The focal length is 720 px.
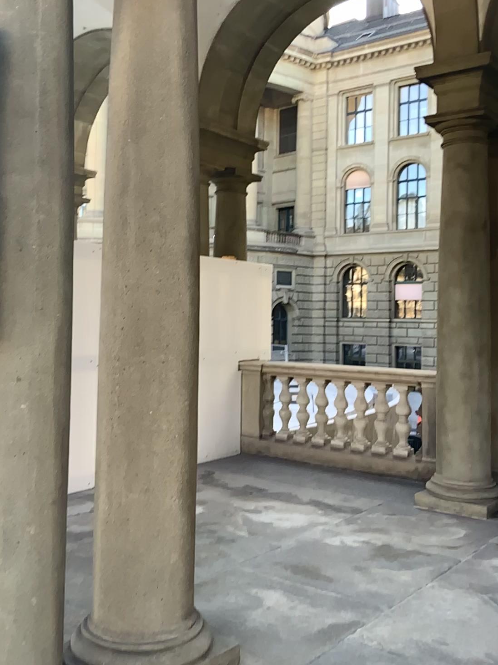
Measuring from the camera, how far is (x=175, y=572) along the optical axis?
9.65 feet

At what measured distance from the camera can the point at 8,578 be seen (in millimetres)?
2338

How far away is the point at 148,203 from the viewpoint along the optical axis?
9.35 feet

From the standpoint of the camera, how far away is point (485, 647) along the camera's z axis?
329 centimetres

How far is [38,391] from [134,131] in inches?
44.8

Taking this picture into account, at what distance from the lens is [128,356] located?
2.90m

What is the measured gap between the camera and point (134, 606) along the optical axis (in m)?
2.89

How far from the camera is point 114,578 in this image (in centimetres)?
290

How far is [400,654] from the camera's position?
319 cm

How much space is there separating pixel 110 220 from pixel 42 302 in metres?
0.70

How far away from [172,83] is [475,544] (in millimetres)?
3457

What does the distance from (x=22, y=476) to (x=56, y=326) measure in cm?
49

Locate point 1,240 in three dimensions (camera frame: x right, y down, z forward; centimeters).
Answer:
(-79, -29, 231)

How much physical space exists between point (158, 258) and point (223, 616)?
5.84 feet

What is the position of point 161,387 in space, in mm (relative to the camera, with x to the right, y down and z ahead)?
(-340, 213, 2846)

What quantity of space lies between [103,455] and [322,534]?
7.55 feet

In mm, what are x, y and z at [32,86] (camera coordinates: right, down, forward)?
(-709, -800, 2319)

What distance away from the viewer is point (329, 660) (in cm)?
311
